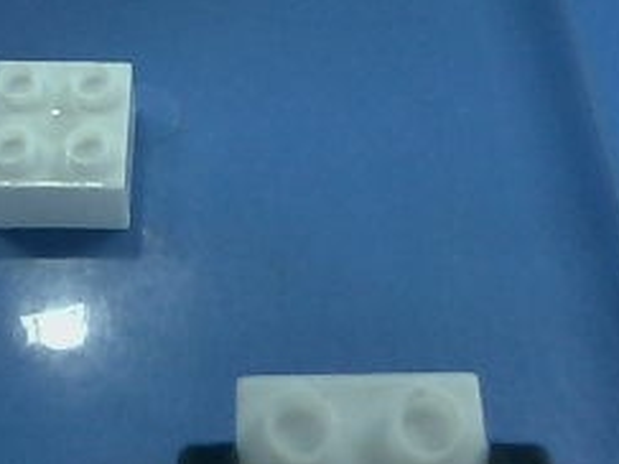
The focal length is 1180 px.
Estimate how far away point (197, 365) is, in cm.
23.7
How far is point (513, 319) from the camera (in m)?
0.25
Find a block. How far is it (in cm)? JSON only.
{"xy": [52, 166], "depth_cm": 23.8}
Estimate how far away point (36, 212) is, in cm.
24.7
